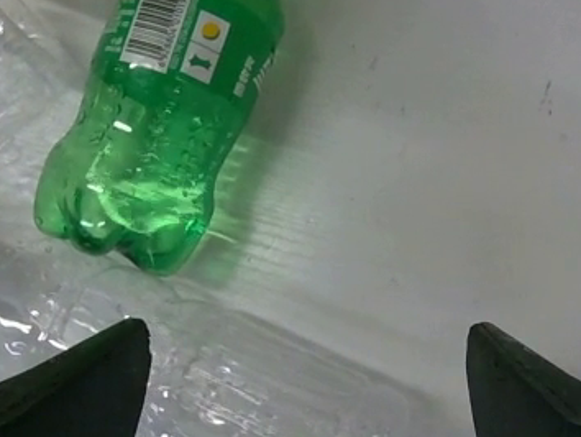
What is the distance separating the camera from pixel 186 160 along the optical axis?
0.229 m

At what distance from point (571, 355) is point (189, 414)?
0.153 meters

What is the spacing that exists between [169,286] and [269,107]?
8.5 centimetres

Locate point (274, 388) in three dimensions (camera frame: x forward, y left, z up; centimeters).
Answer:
(25.6, 0.6, -6.8)

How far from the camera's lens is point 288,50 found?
273 mm

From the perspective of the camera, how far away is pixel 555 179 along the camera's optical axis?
24.8 cm

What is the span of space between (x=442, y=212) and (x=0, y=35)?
0.612ft

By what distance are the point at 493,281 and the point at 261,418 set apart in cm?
10.6

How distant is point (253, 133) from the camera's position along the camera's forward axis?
271 millimetres

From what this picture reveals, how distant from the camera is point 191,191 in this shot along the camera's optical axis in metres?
0.233

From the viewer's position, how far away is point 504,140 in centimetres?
25.3

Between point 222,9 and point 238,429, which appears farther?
point 238,429

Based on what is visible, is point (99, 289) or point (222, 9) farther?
point (99, 289)

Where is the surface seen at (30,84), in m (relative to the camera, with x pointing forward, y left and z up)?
(0.291, 0.113, 0.058)

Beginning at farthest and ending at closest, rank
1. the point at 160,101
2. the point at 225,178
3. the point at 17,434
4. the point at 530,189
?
1. the point at 225,178
2. the point at 530,189
3. the point at 160,101
4. the point at 17,434

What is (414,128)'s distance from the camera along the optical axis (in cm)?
26.0

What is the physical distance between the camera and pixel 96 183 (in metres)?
0.226

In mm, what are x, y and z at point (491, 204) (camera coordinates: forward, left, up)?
(251, -80, 5)

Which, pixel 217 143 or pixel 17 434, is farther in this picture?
pixel 217 143

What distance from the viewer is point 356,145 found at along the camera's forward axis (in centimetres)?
26.3

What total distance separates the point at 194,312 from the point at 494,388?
16.4cm

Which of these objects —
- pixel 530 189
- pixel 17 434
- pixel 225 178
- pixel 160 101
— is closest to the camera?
pixel 17 434

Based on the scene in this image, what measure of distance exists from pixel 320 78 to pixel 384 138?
0.037 m
